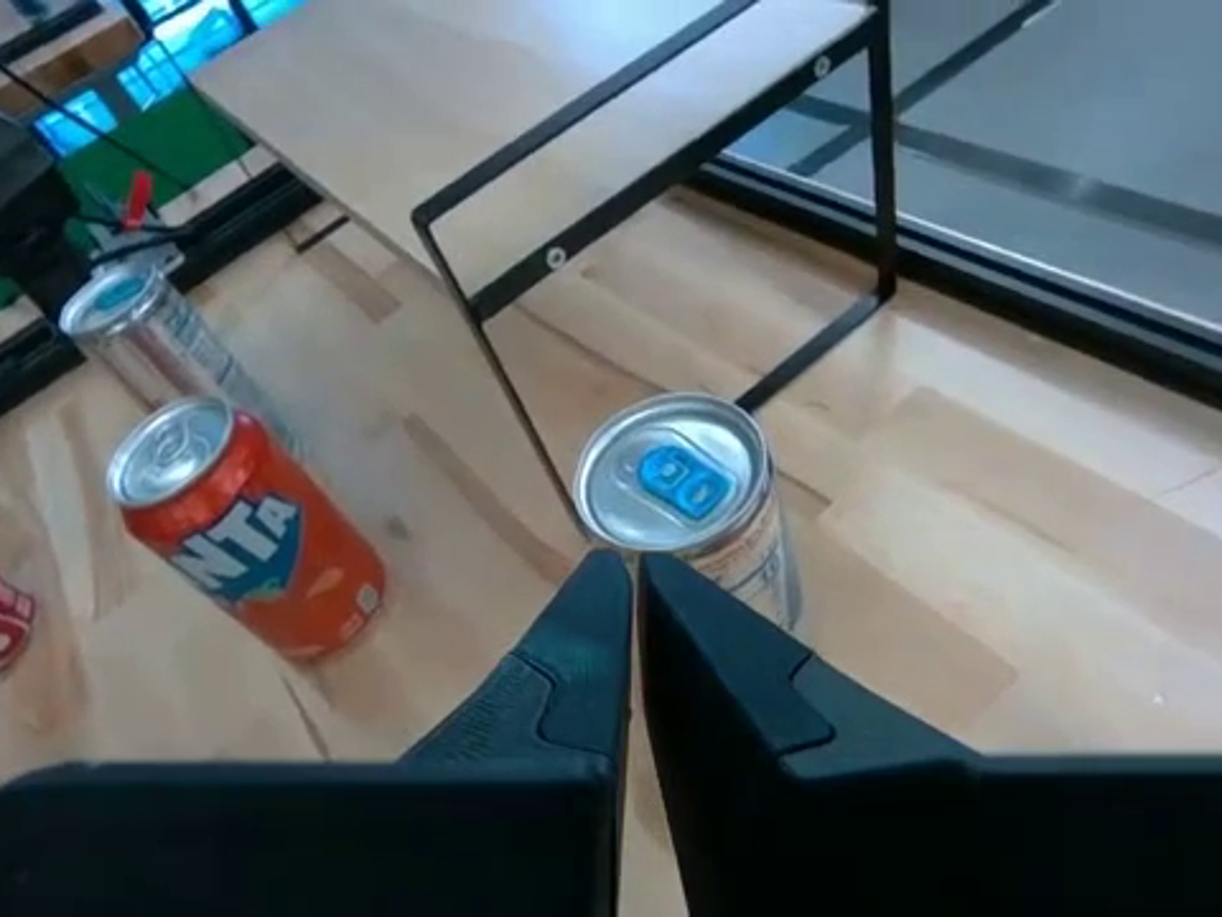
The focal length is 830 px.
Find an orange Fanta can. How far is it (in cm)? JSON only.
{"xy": [225, 505], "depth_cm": 30.8}
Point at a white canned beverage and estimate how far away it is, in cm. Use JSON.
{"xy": [678, 475], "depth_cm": 21.3}
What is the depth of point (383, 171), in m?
0.359
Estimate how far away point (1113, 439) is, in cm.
32.7
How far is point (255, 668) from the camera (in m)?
0.396
